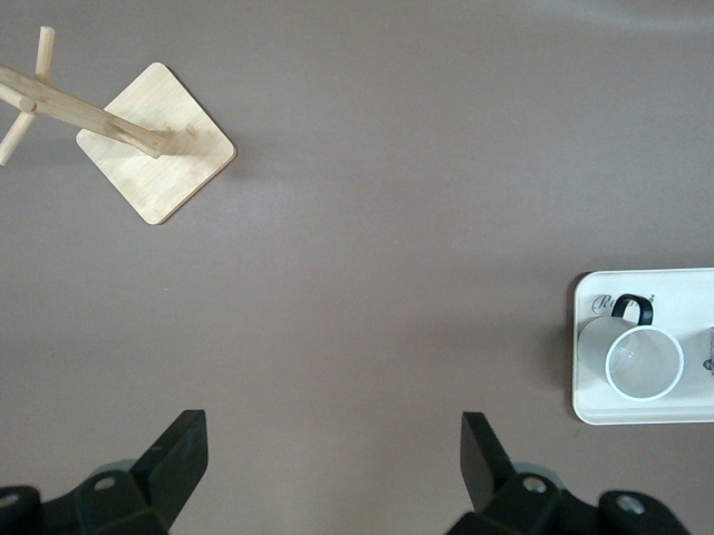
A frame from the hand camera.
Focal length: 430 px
Query: camera to the cup seen at <640, 354> distance pls
Tell me briefly.
Result: 58.5 centimeters or so.
Query: What depth does the camera see the point at <636, 489> at? Tell me briefly.
Result: Approximately 62.8 centimeters.
Query: The tray seen at <589, 293> is how far from the camera? Tell me briefly.
Result: 59.8 centimeters or so.
Query: How far back from the lens is the point at <671, 261>? Answer in a sentence.
Result: I'd estimate 59.6 centimeters.
